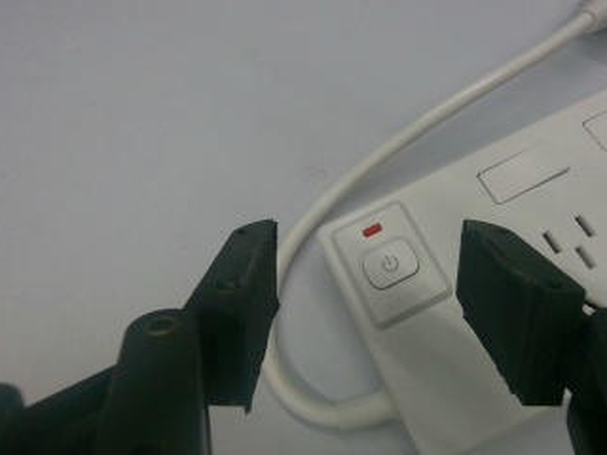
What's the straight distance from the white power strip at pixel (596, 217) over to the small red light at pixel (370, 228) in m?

It's about 0.076 meters.

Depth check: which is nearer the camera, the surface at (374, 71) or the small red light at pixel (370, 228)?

That would be the small red light at pixel (370, 228).

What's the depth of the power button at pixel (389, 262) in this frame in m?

Approximately 0.138 meters.

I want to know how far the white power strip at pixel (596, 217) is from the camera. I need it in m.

Maybe 0.131 meters.

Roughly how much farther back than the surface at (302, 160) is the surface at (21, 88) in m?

0.050 meters.

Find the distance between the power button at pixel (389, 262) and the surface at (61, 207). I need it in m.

~0.162 meters

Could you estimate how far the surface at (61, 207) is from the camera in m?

It's 0.206 meters away.

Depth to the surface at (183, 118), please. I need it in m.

Somewhere near 0.211 meters.

